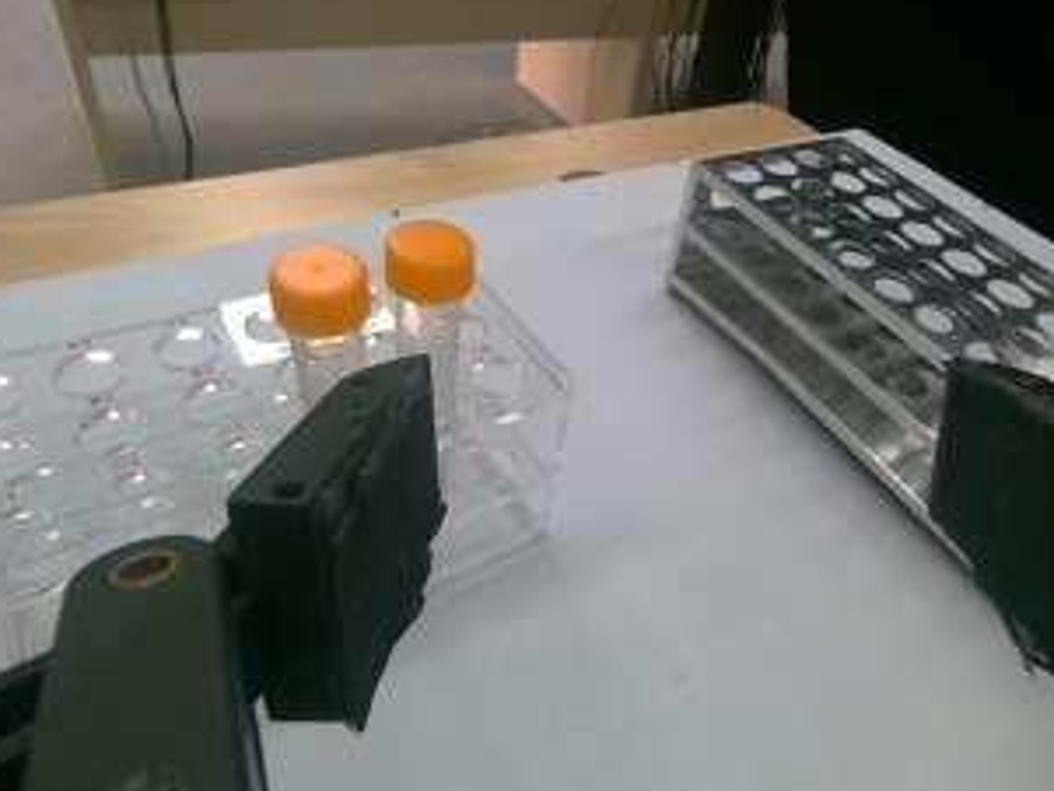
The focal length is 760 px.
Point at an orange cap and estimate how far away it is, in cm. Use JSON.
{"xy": [316, 274], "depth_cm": 16.2}
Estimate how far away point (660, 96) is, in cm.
187.0
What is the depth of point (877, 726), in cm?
24.0
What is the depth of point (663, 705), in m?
0.233
